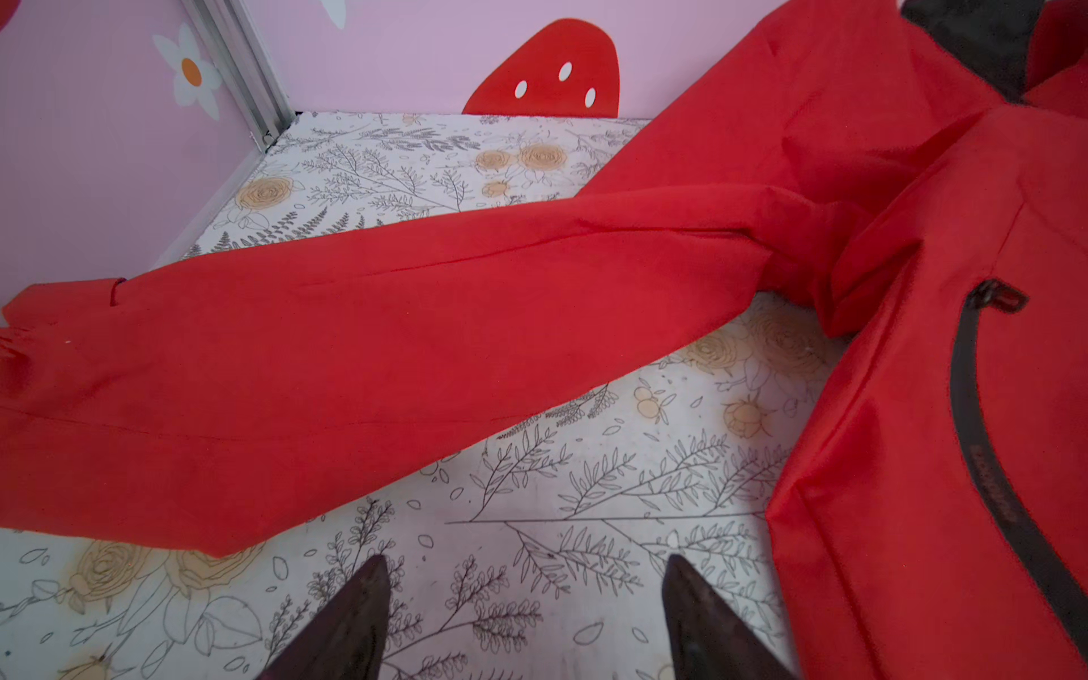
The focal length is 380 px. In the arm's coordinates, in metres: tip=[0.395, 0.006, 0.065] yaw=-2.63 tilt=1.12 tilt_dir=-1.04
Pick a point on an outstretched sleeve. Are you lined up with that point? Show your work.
Outstretched sleeve: pixel (352, 343)
Spot straight below the gripper: (540, 594)
Gap right in the picture ≈ -0.097 m
Gap up in the picture ≈ 0.105 m
Picture right, in the arm's axes = (cos(yaw), sin(yaw)) = (cos(-2.63), sin(-2.63)) = (-0.872, -0.490)
Picture up, in the arm's axes = (-sin(yaw), cos(yaw)) = (0.490, -0.872)
Move = gap right * picture right + gap up * picture up = -0.097 * (-0.872, -0.490) + 0.105 * (0.490, -0.872) = (0.136, -0.044) m
Target = tip + move = (0.395, 0.006) + (0.136, -0.044) = (0.531, -0.038) m
Distance to move = sqrt(0.136^2 + (-0.044)^2) = 0.143 m
Lined up (within 0.02 m)? 0.143 >= 0.02, so no
